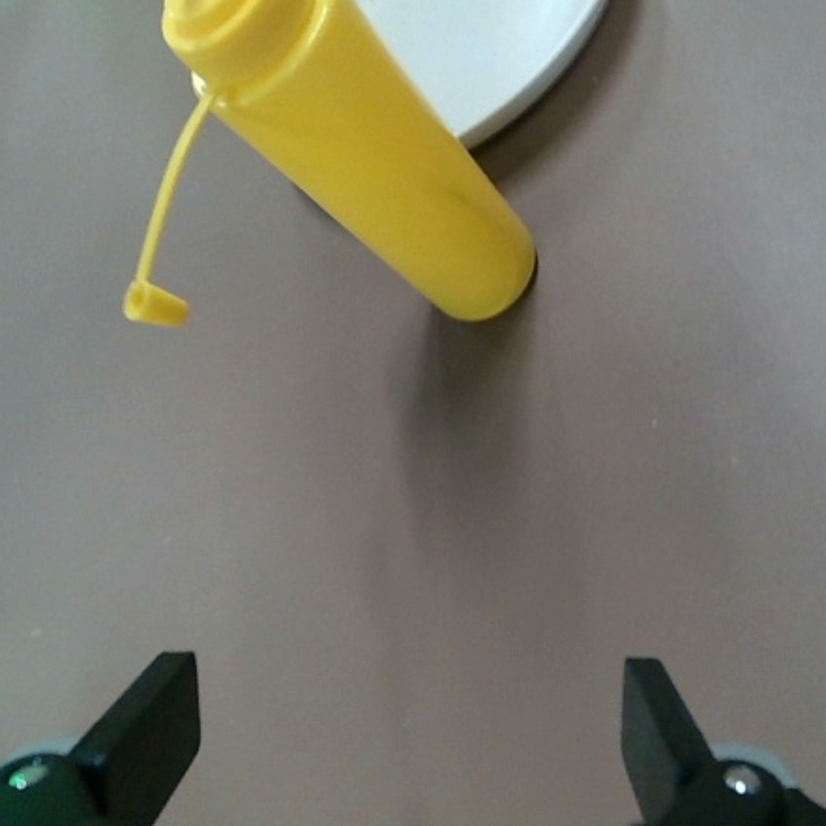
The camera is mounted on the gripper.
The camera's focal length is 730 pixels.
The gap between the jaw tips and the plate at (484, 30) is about 293 mm.
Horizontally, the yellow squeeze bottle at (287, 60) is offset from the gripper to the left.
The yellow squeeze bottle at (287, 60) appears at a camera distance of 171 mm.
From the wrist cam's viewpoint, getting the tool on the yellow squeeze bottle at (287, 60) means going up.
